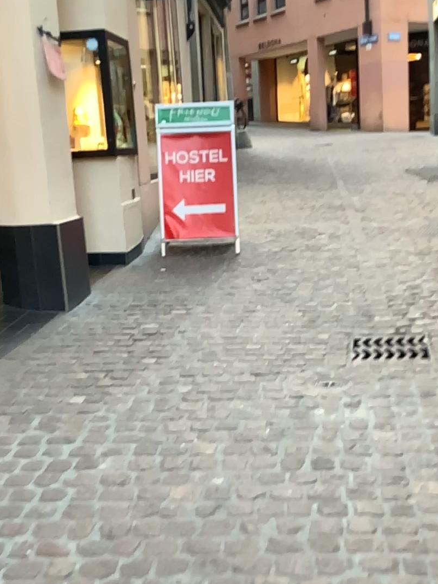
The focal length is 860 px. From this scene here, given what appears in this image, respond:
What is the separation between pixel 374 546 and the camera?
2370 mm

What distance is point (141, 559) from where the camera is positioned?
237 cm

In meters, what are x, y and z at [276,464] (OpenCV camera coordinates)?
(0.20, 0.59, 2.94)

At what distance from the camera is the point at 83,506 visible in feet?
8.86

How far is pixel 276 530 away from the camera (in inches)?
98.1

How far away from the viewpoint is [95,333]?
465 cm

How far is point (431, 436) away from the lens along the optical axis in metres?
3.08

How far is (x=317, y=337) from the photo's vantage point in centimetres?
441

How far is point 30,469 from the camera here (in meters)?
2.99

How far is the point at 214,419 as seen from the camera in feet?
11.1
